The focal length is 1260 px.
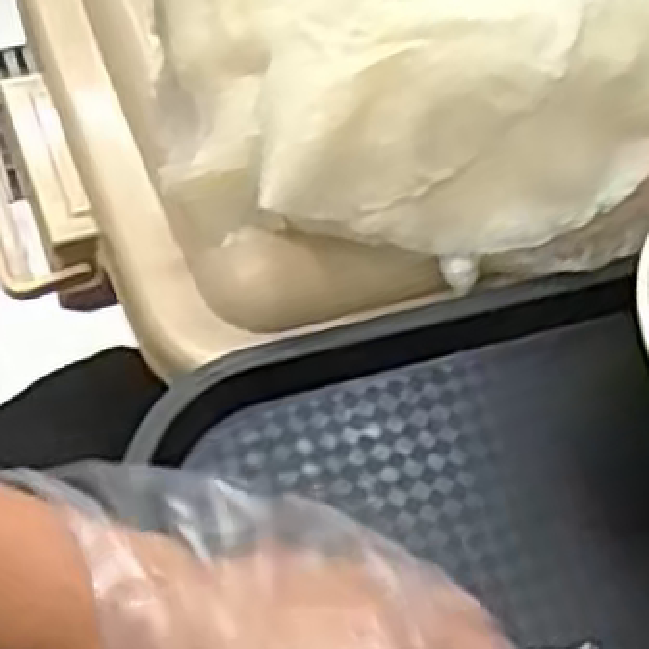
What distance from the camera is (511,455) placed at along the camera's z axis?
509 millimetres

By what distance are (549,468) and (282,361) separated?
0.374 feet

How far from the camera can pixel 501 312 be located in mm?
526

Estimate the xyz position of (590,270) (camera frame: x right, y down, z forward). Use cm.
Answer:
(11.1, -2.3, 52.9)

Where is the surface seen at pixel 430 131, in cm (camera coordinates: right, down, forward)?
(4.2, -7.6, 49.5)

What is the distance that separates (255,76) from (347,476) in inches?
6.54

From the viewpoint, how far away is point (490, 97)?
495 millimetres

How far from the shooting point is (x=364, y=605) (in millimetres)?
403

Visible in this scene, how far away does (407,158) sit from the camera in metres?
0.498

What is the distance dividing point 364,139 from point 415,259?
0.199 feet

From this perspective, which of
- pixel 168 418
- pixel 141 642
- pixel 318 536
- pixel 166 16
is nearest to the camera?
pixel 141 642

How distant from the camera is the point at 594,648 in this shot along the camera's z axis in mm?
473

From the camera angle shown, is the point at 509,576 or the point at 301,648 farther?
the point at 509,576

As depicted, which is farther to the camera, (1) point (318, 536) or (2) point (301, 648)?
(1) point (318, 536)

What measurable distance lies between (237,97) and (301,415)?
133 millimetres

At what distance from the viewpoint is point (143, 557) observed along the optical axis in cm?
39.3

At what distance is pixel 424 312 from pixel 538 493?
0.085 m

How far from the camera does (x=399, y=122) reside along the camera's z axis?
1.606 ft

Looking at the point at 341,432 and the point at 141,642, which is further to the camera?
the point at 341,432

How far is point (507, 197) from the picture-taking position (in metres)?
0.510

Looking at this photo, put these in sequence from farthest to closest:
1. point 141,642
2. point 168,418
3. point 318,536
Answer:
point 168,418
point 318,536
point 141,642

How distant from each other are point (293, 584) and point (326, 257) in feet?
0.529

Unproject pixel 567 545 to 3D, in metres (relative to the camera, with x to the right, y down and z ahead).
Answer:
(0.093, 0.085, 0.495)
